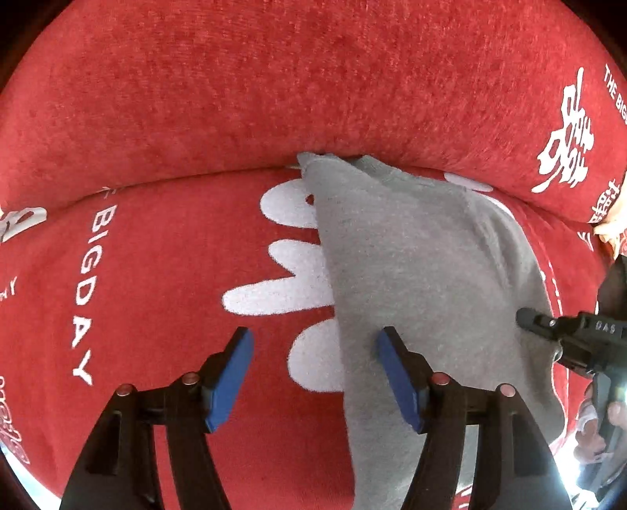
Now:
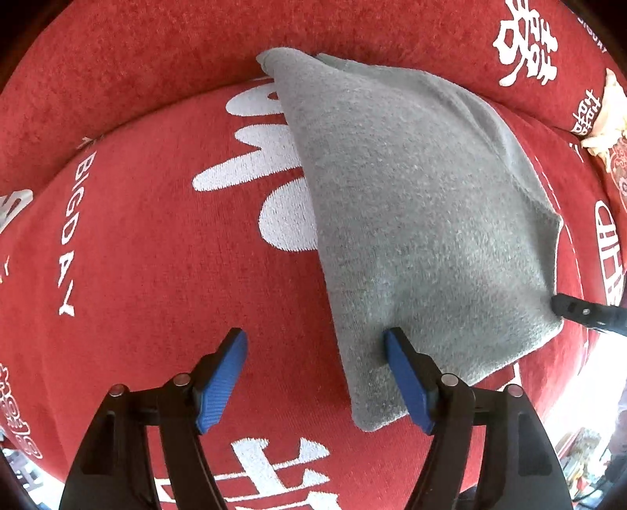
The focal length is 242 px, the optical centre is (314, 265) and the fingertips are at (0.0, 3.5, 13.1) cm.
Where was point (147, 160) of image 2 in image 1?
[173, 247]
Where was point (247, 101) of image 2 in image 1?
[282, 201]
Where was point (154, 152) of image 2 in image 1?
[181, 241]
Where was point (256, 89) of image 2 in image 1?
[294, 184]
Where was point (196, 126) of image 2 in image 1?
[227, 222]
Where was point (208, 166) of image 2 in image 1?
[239, 283]
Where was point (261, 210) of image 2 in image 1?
[291, 349]
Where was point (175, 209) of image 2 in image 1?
[204, 325]
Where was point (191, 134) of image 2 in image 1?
[222, 231]
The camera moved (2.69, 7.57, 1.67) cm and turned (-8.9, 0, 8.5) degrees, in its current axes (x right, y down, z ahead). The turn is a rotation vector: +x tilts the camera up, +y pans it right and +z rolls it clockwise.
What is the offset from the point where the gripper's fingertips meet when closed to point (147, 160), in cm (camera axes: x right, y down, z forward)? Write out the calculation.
Same point in image 1: (173, 247)
Lens distortion: too large to triangulate
Estimated depth ≈ 17.5 cm
Right of the camera ≈ -16.2 cm
Down from the camera ≈ -10.2 cm
From the fingertips = (right, down, depth) - fingertips = (-16.2, -10.2, 17.5) - (0.0, 3.5, 13.1) = (-16.2, -13.7, 4.4) cm
Between the fingers? no
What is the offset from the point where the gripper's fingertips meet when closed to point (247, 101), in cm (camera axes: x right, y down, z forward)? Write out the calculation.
Same point in image 1: (282, 201)
Lens distortion: too large to triangulate
Estimated depth ≈ 19.6 cm
Right of the camera ≈ -6.8 cm
Down from the camera ≈ -16.5 cm
From the fingertips = (right, down, depth) - fingertips = (-6.8, -16.5, 19.6) - (0.0, 3.5, 13.1) = (-6.8, -20.0, 6.5) cm
Between the fingers? no
